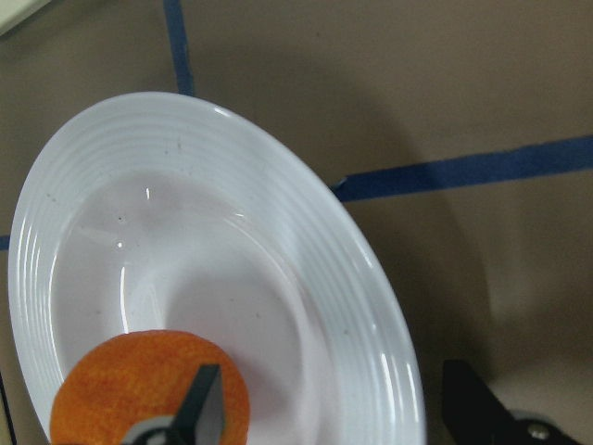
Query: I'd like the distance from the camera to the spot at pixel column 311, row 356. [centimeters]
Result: 16.5 centimeters
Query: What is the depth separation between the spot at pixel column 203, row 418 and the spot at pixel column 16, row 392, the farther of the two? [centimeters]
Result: 19.7 centimeters
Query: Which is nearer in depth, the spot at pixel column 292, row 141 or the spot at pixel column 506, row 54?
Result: the spot at pixel column 506, row 54
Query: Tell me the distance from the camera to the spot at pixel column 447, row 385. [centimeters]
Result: 14.4 centimeters
